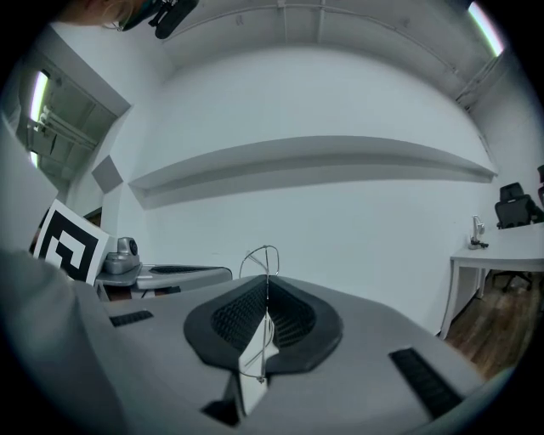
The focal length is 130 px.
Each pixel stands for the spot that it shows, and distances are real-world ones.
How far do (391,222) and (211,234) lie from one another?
933 mm

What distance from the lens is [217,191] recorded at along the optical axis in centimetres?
63.9

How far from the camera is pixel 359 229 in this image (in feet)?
1.780

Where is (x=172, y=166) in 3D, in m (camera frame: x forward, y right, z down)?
(0.524, -0.494, -0.243)

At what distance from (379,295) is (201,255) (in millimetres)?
935

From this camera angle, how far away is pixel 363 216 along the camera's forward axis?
0.550 meters

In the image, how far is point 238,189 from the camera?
62.9cm

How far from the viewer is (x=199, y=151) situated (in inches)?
19.77

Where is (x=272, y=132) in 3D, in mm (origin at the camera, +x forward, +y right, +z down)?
(481, 1, -345)

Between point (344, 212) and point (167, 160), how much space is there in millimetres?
924

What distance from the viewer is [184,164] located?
1.765 feet

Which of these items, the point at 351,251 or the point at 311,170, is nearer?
the point at 351,251

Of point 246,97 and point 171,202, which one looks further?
point 171,202

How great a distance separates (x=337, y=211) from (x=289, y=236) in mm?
253

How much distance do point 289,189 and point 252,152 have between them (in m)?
0.241

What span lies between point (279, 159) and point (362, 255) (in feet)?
2.061

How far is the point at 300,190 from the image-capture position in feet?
1.966

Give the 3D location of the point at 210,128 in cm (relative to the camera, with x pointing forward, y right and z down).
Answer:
(52.3, -30.2, -42.2)

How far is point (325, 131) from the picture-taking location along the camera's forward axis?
0.461 metres

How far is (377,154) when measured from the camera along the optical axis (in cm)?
57.5

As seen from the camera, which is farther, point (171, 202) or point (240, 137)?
point (171, 202)
